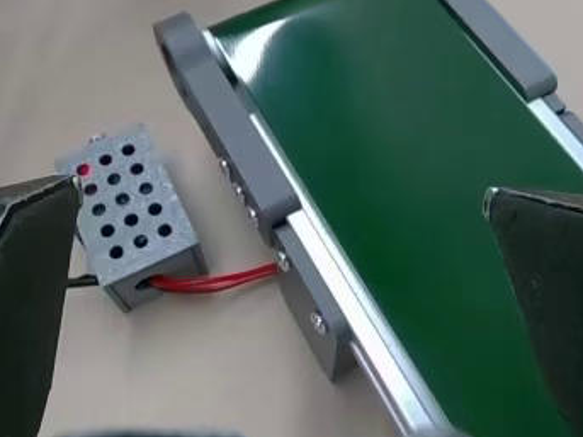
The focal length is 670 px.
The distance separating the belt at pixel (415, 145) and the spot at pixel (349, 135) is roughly 0.9 inches.
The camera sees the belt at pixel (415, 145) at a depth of 8.7 inches.
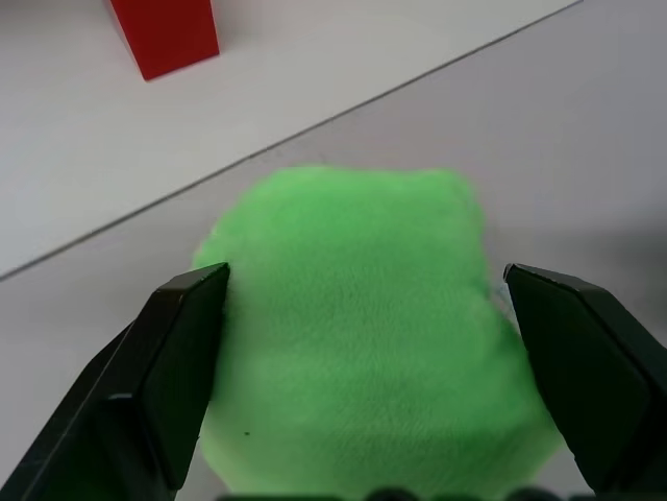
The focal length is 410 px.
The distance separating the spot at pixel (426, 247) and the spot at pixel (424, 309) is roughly 0.6 inches.
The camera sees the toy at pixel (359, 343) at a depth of 3.3 inches.
